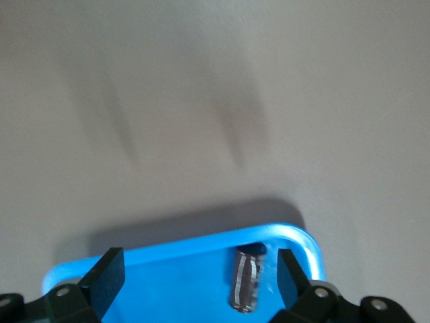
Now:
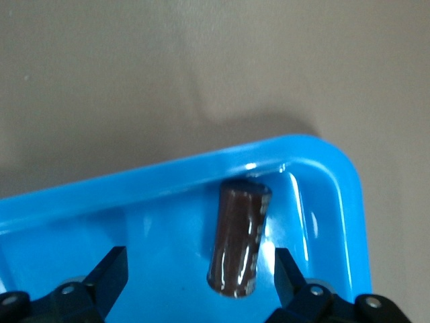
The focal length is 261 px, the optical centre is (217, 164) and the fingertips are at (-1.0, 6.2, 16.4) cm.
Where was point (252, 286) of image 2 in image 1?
[254, 307]
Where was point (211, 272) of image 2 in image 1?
[229, 297]
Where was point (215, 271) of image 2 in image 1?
[231, 296]
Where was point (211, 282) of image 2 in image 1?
[230, 303]
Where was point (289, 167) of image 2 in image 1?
[278, 240]
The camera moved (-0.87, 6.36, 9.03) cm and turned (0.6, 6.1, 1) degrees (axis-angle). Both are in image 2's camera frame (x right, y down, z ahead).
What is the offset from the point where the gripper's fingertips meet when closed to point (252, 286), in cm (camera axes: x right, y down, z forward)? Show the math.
Same point in image 1: (254, 307)
Lens distortion: small
Without the rotation = (254, 307) rotated by (-0.6, -6.1, -1) degrees = (229, 309)
Shift in x = 229 - 252 = -23 px
Pixels from centre = 229 - 217 = 12 px
Depth = (focal length * move right - pixels from centre * move ahead) / shift = (261 * (-0.87) - 12 * 9.03) / (-23) = (-227.07 - 108.36) / (-23) = -335.43 / (-23) = 14.6 cm
Right of the camera = (x - centre x) * depth / focal length = (252 - 217) * 14.6 / 261 = 2.0 cm
Down from the camera = (y - centre y) * depth / focal length = (286 - 164) * 14.6 / 261 = 6.8 cm
From the fingertips = (right, down, depth) - fingertips = (2.0, 6.8, 14.6) - (-1.0, 6.2, 16.4) = (3.0, 0.6, -1.8) cm
Between the fingers? maybe
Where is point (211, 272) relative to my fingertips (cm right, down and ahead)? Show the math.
Same point in image 1: (229, 297)
Lens distortion: small
Without the rotation = (229, 297) rotated by (-0.6, -6.1, -1) degrees = (204, 301)
Shift in y = 301 - 272 = 29 px
Pixels from centre = 301 - 164 = 137 px
Depth = (focal length * move down - pixels from centre * move ahead) / shift = (261 * 6.36 - 137 * 9.03) / 29 = (1659.96 - 1237.11) / 29 = 422.85 / 29 = 14.6 cm
Right of the camera = (x - centre x) * depth / focal length = (211 - 217) * 14.6 / 261 = -0.3 cm
Down from the camera = (y - centre y) * depth / focal length = (272 - 164) * 14.6 / 261 = 6.0 cm
From the fingertips = (right, down, depth) - fingertips = (-0.3, 6.0, 14.6) - (-1.0, 6.2, 16.4) = (0.7, -0.2, -1.8) cm
Between the fingers? yes
